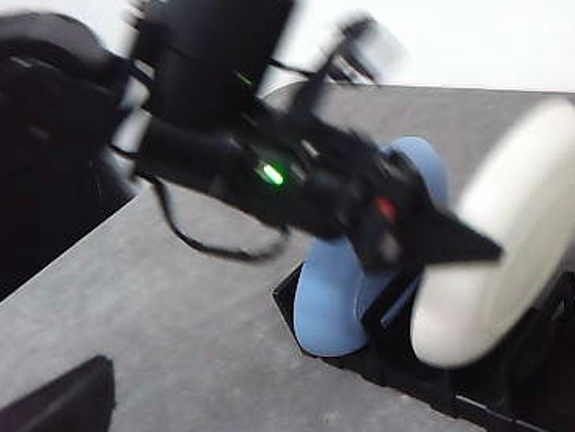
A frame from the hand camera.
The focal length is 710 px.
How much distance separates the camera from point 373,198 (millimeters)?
365mm.

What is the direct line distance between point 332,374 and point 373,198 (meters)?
0.309m.

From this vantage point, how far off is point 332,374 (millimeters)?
634mm.

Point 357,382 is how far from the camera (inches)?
24.2in.

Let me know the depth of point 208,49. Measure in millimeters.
348mm.

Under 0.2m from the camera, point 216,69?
No.

